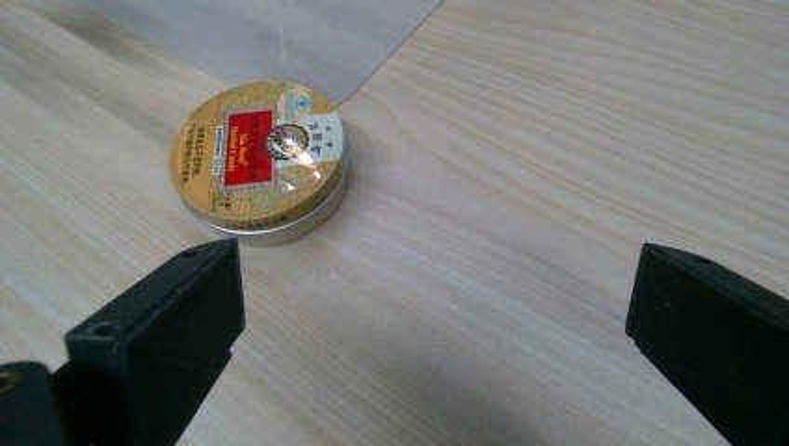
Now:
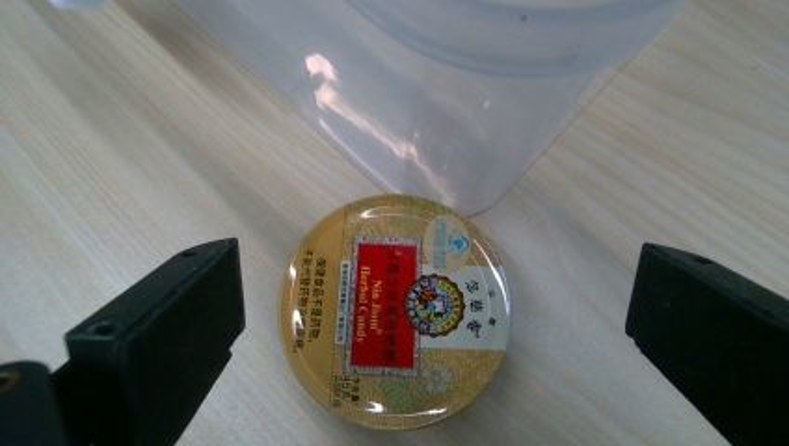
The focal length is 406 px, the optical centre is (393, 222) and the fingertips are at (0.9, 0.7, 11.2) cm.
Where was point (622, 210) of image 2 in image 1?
[445, 89]
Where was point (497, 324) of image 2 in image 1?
[334, 145]
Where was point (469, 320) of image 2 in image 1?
[312, 146]
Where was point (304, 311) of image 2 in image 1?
[188, 159]
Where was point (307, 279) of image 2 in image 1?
[191, 141]
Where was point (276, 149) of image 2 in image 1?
[177, 91]
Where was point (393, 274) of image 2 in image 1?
[255, 128]
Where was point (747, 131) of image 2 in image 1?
[534, 30]
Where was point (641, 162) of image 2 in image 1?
[457, 58]
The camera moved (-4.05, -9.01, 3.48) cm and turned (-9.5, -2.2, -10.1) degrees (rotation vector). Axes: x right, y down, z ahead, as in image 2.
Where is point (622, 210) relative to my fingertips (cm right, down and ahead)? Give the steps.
Same point in image 1: (445, 89)
Lens distortion: small
Without the rotation = (445, 89) rotated by (9.5, 2.2, 10.1) degrees = (496, 22)
Parallax in y = 22 - 210 = -188 px
Pixels from centre = 22 - 222 = -200 px
Depth = (focal length * move down - pixels from centre * move ahead) / parallax = (406 * (-9.01) - (-200) * 3.48) / (-188) = (-3658.06 - (-696)) / (-188) = -2962.06 / (-188) = 15.8 cm
Right of the camera = (x - centre x) * depth / focal length = (622 - 393) * 15.8 / 406 = 8.9 cm
Down from the camera = (y - centre y) * depth / focal length = (210 - 222) * 15.8 / 406 = -0.5 cm
Offset = (right, down, depth) - fingertips = (8.9, -0.5, 15.8) - (0.9, 0.7, 11.2) = (8.0, -1.2, 4.6) cm
Between the fingers? no
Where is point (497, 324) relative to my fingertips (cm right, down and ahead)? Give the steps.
Same point in image 1: (334, 145)
Lens distortion: small
Without the rotation = (334, 145) rotated by (9.5, 2.2, 10.1) degrees = (368, 65)
Parallax in y = 65 - 324 = -259 px
Pixels from centre = 65 - 222 = -157 px
Depth = (focal length * move down - pixels from centre * move ahead) / parallax = (406 * (-9.01) - (-157) * 3.48) / (-259) = (-3658.06 - (-546.36)) / (-259) = -3111.7 / (-259) = 12.0 cm
Right of the camera = (x - centre x) * depth / focal length = (497 - 393) * 12.0 / 406 = 3.1 cm
Down from the camera = (y - centre y) * depth / focal length = (324 - 222) * 12.0 / 406 = 3.0 cm
Offset = (right, down, depth) - fingertips = (3.1, 3.0, 12.0) - (0.9, 0.7, 11.2) = (2.2, 2.3, 0.8) cm
Between the fingers? no
